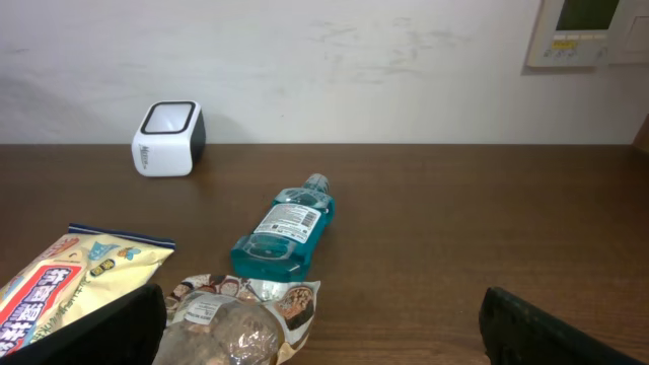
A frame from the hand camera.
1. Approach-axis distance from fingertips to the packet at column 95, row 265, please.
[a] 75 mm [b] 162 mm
b
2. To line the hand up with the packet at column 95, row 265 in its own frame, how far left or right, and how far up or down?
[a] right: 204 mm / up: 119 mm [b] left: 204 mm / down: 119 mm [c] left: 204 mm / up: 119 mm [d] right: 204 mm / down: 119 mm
b
